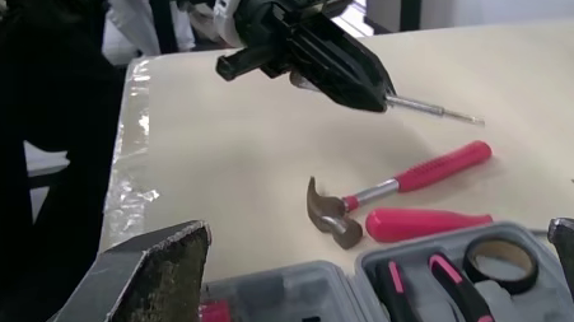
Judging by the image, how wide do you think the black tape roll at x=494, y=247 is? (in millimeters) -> 42 millimeters
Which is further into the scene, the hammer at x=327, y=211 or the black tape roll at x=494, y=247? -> the hammer
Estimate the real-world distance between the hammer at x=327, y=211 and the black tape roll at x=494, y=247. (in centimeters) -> 11.8 centimeters
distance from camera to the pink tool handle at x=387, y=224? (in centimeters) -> 33.3 centimeters
